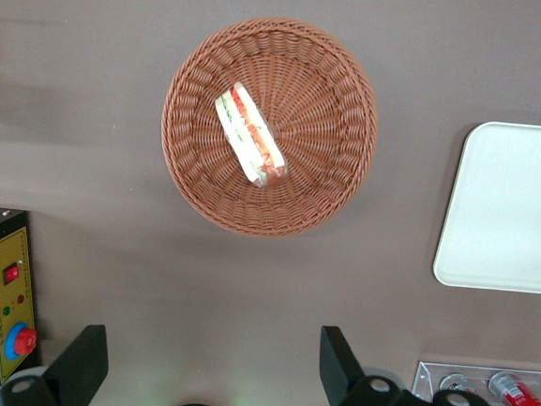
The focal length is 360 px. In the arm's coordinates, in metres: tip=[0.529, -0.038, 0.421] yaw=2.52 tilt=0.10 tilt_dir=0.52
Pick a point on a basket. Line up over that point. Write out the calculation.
Basket: pixel (308, 85)
Where the gripper would land: (244, 181)
Offset right in the picture: about 0.093 m
Offset up in the picture: about 0.138 m
Picture right, in the arm's axes = (cos(yaw), sin(yaw)) = (cos(2.52), sin(2.52)) = (-0.813, 0.582)
Picture up, in the arm's axes = (-sin(yaw), cos(yaw)) = (-0.582, -0.813)
Move = offset right * picture right + offset up * picture up = 0.093 * (-0.813, 0.582) + 0.138 * (-0.582, -0.813) = (-0.156, -0.058) m
New position = tip + move = (0.529, -0.038) + (-0.156, -0.058) = (0.373, -0.096) m
Length of the move = sqrt((-0.156)^2 + (-0.058)^2) = 0.166 m
Lined up before the move (within 0.02 m)? 0.166 >= 0.02, so no
